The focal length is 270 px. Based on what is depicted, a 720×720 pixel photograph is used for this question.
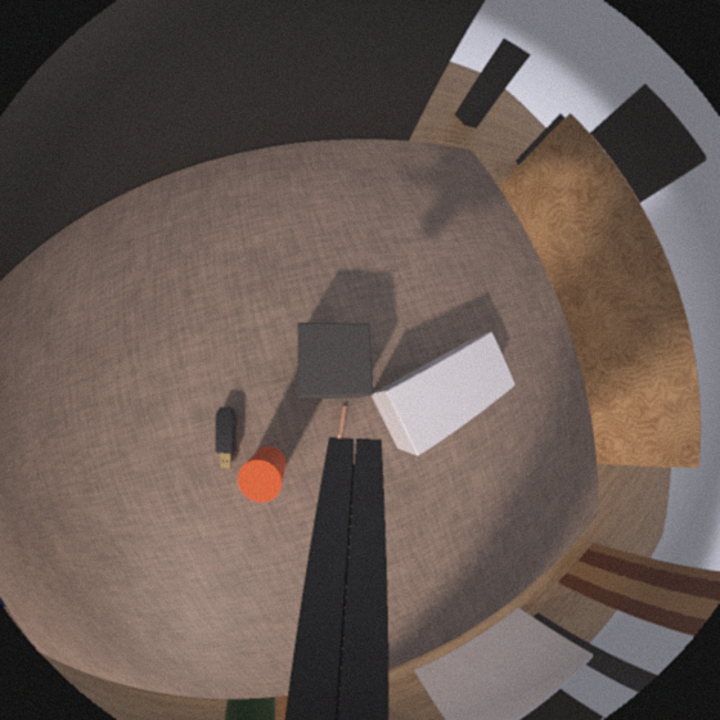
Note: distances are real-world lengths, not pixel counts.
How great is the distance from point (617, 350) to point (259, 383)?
0.57 metres

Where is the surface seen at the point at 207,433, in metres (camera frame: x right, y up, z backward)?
(-0.121, -0.058, -0.185)

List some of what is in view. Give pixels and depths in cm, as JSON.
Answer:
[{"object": "cylinder", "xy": [262, 475], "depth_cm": 13.9}, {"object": "plug", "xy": [225, 435], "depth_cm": 17.7}, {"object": "block", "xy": [444, 394], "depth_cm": 19.0}, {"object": "cube", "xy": [333, 360], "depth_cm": 16.9}]

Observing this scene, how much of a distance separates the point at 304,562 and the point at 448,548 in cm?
13.8

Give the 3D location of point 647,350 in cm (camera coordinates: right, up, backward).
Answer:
(49.6, 1.7, -27.5)

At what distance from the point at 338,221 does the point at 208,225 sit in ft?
0.43

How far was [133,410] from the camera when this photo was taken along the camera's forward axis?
0.17m

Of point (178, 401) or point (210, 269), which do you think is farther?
point (210, 269)

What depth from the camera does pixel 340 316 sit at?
22.6cm

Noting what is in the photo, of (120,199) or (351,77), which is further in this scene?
(351,77)

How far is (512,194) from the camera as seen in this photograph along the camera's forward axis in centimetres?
45.0

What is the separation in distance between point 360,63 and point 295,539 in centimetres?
63.7

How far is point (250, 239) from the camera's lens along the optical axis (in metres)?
0.22

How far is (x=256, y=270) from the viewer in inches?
8.51

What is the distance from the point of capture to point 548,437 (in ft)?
0.85

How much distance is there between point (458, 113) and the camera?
164.6 cm

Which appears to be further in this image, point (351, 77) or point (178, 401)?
point (351, 77)

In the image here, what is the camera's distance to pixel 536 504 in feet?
0.79
